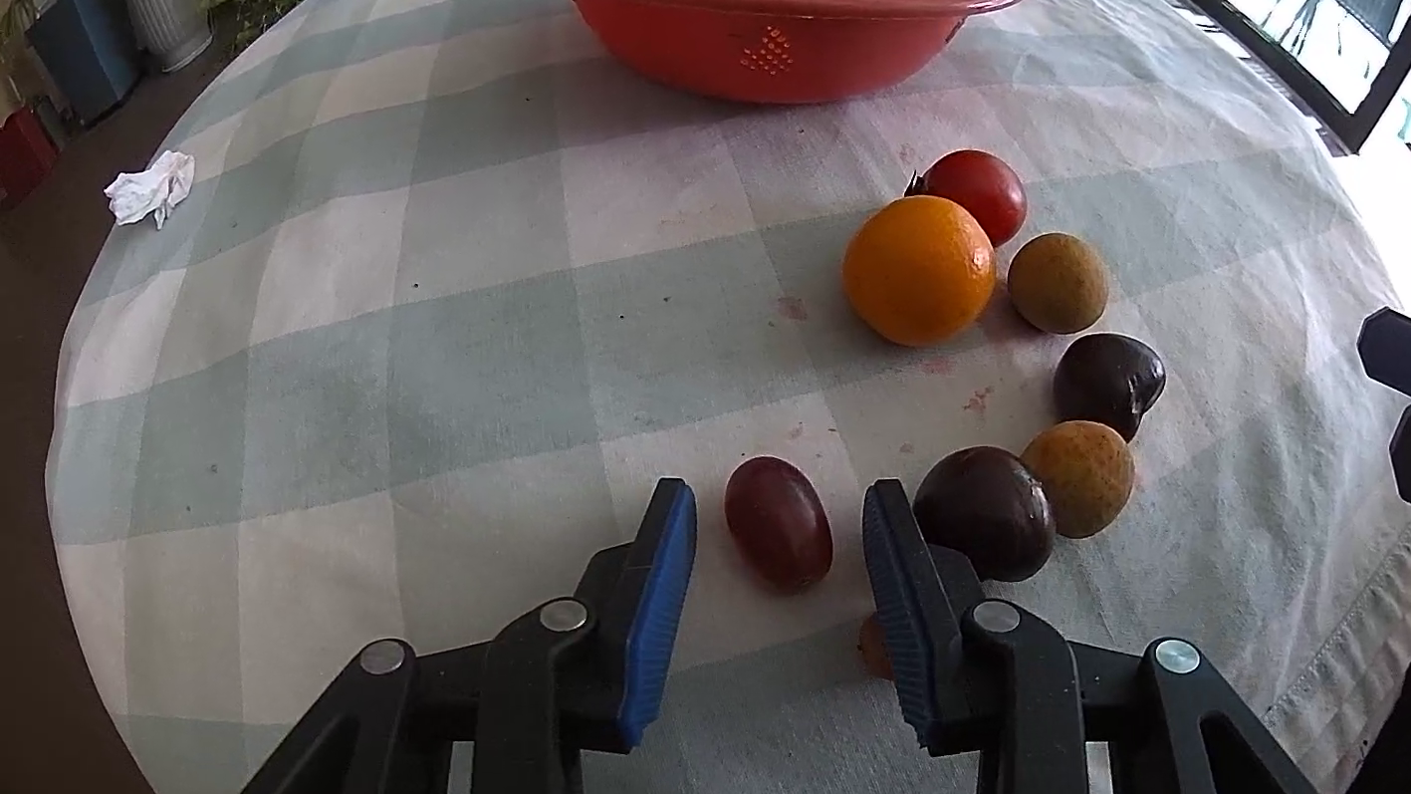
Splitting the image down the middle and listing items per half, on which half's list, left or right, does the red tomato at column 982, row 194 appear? Right.
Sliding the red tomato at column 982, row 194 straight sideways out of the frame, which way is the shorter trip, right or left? Right.
